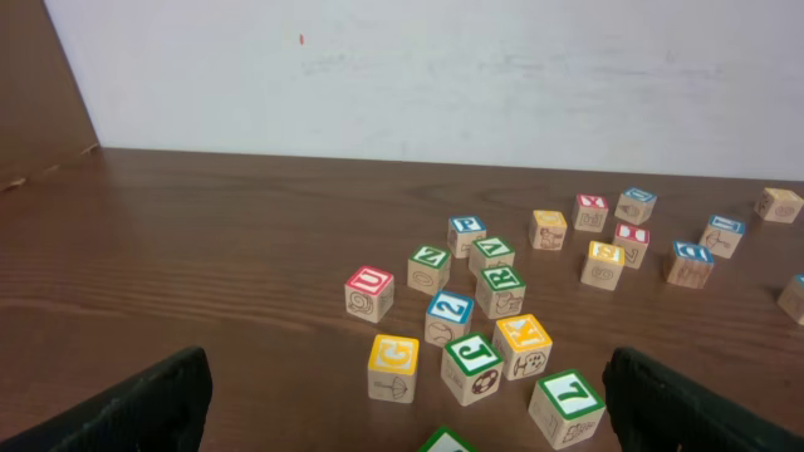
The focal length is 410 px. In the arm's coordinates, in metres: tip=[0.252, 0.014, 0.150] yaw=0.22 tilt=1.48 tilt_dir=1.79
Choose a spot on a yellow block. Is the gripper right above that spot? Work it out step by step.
Yellow block: pixel (395, 350)
Going straight down, the gripper lands: below the picture
Error right in the picture ~ -0.002 m
Error up in the picture ~ 0.122 m
Picture right, in the arm's axes = (cos(yaw), sin(yaw)) = (cos(0.22), sin(0.22)) = (0.976, 0.218)
Picture up, in the arm's axes = (-sin(yaw), cos(yaw)) = (-0.218, 0.976)
Move = error right * picture right + error up * picture up = -0.002 * (0.976, 0.218) + 0.122 * (-0.218, 0.976) = (-0.029, 0.119) m
Target = tip + move = (0.252, 0.014) + (-0.029, 0.119) = (0.223, 0.133) m
Distance to move = sqrt((-0.029)**2 + 0.119**2) = 0.122 m
Lined up (within 0.02 m)? 0.122 >= 0.02, so no
